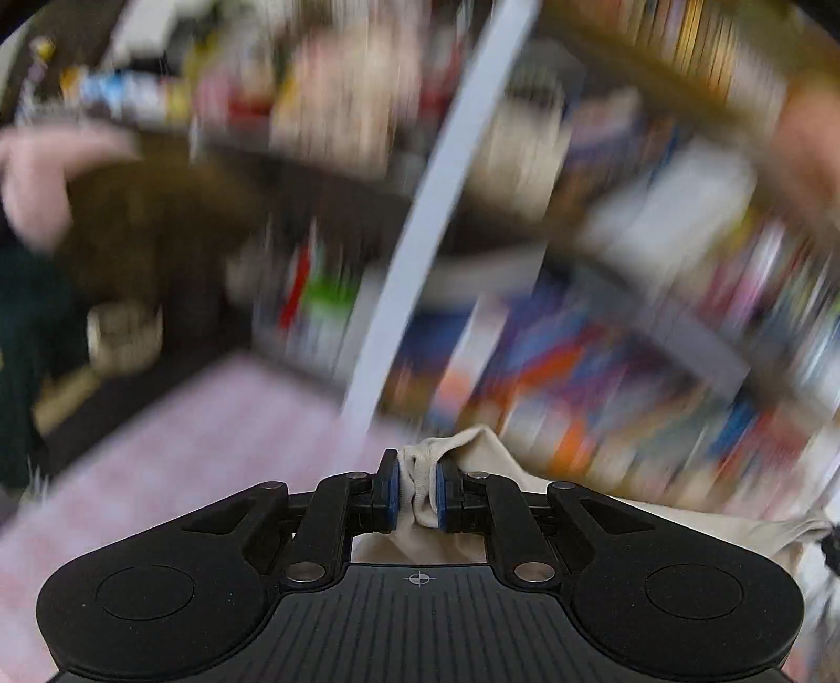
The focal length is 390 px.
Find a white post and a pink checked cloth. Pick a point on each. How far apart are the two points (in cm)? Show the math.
White post: pixel (505, 43), depth ≈ 31.6 cm
Pink checked cloth: pixel (243, 425), depth ≈ 40.7 cm
Gap in the image plane ≈ 51.0 cm
Depth gap = 40.7 − 31.6 = 9.1 cm
Straight-line distance = √(gap in the image plane² + depth gap²) = √(51.0² + 9.1²) = 51.8 cm
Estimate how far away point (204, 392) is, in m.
0.423
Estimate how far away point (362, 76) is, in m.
0.349
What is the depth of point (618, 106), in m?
0.370
